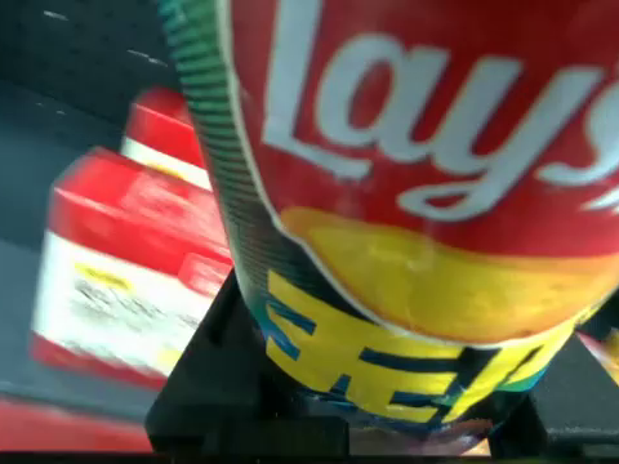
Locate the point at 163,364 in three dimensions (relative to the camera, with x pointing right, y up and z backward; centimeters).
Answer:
(-9.5, -8.6, -28.9)

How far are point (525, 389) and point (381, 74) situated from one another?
6.1 cm

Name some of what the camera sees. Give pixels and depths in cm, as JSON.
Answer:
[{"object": "green-patterned cylindrical crisp can", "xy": [446, 193], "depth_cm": 4.3}]

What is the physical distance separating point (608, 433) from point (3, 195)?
0.464m

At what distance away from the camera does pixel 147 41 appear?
0.419 metres

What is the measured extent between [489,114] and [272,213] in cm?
2.7

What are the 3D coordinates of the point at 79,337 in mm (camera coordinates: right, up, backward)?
(-143, -65, -278)

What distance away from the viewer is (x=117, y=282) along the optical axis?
0.822 ft

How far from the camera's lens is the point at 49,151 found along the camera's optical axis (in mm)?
464

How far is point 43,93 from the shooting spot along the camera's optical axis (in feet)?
1.466

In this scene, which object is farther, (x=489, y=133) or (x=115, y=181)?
(x=115, y=181)

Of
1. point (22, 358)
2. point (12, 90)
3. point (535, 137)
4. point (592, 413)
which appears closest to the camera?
point (535, 137)

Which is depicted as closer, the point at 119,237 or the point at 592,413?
the point at 592,413

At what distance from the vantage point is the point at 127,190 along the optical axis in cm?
23.5

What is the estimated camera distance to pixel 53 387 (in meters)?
0.297

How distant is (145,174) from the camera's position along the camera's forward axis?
0.248m

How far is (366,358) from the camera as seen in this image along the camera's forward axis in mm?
63
